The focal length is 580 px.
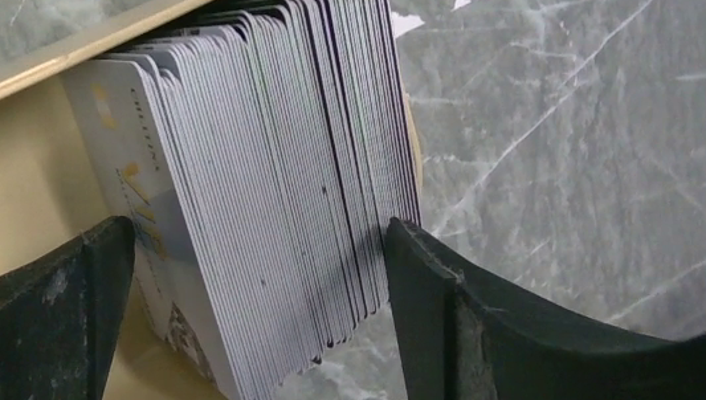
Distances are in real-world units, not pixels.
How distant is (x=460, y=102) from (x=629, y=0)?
0.144 metres

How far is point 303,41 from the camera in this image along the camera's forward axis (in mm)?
126

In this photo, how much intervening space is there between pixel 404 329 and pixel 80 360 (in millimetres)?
66

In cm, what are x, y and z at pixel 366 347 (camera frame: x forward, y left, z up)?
(24.9, -0.4, -6.2)

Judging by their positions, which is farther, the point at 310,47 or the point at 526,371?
the point at 310,47

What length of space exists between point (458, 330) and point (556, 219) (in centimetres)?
25.4

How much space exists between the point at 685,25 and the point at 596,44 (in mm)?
103

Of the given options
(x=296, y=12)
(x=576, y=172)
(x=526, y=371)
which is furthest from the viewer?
(x=576, y=172)

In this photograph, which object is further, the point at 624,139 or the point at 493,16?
the point at 624,139

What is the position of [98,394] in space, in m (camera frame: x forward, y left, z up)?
(0.117, 0.053, -0.040)

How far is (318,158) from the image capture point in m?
0.136

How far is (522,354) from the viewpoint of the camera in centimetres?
6.8

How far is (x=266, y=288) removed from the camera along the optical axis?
13.4 cm

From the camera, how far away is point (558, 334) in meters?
0.072

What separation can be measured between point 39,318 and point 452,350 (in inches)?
2.57

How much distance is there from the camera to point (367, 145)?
144 mm

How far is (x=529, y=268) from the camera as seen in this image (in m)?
0.318

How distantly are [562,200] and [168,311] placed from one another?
0.241 m

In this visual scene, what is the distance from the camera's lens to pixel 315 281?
0.143 m

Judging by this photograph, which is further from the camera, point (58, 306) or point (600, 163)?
point (600, 163)

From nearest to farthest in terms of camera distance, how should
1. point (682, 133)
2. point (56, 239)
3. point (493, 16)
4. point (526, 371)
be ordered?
point (526, 371)
point (56, 239)
point (493, 16)
point (682, 133)

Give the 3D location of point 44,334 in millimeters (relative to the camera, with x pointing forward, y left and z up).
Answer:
(89, 50, -22)

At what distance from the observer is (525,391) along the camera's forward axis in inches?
2.66
